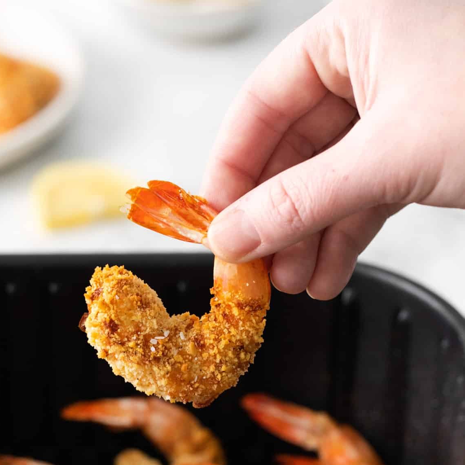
how wide would u say the fried shrimp at <183, 336> is
Give it in centimetres. A rough figure will do. 6 cm
Camera-to-fried shrimp at <183, 336> range? Give it in centimetres. A rough figure will do. 42 cm
Can you tell how far the small white bowl is from the camera? Give it in centimetres. A rough figure will do. 72 cm
how far is the small white bowl at <203, 5> from the lemon slice at <78, 193> in real life
Give it in centimetres. A rough figure will do. 15 cm
